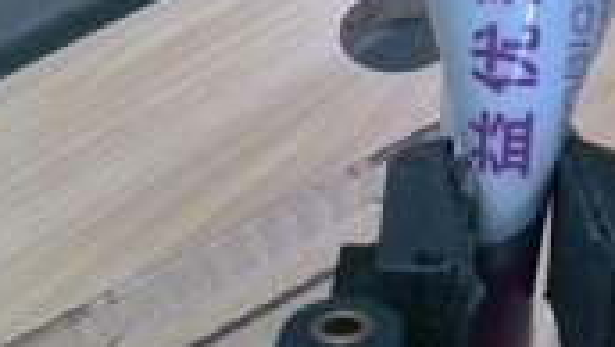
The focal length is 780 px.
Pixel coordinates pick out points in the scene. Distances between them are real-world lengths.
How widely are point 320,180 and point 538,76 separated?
19.1cm

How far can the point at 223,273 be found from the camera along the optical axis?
0.418ft

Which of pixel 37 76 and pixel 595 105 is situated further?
pixel 37 76

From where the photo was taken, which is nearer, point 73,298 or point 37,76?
point 73,298

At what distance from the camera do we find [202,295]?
0.421 ft

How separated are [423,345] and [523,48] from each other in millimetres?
34

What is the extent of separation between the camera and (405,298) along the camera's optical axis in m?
0.08

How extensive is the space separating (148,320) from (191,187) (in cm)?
15.7

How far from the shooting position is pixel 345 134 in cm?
28.3

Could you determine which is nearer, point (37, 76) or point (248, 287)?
point (248, 287)

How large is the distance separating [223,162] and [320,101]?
42 millimetres

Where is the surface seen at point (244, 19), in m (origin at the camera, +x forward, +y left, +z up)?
(0.330, 0.025, 0.064)

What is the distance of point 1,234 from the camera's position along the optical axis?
0.28 m

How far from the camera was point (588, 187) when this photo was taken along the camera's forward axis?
8.6 cm

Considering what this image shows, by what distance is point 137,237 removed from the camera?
27.3 centimetres

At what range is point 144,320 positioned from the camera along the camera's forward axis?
4.96 inches

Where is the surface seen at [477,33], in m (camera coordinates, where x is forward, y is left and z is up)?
(0.084, -0.019, 0.015)

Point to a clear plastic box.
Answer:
(112,323)
